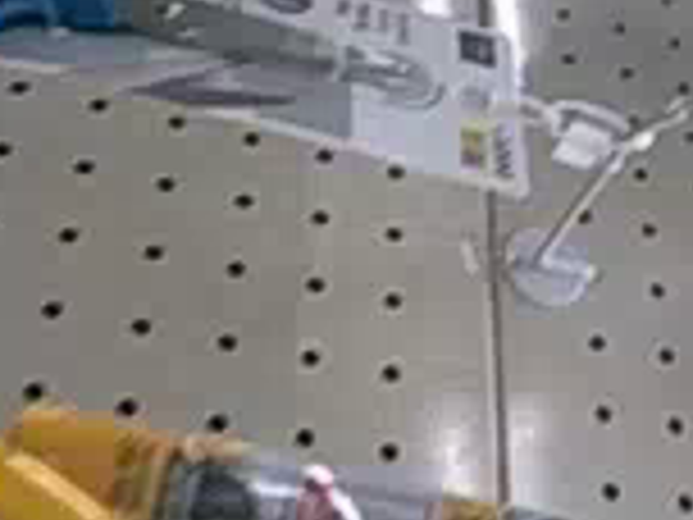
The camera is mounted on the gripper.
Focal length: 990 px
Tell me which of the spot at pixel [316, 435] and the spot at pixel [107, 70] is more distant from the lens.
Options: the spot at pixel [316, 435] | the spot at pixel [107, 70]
the spot at pixel [316, 435]
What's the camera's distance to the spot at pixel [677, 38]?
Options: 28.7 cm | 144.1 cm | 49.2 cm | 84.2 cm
49.2 cm
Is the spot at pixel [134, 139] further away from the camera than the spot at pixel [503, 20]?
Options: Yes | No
No
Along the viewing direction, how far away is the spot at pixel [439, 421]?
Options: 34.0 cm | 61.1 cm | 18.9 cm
34.0 cm
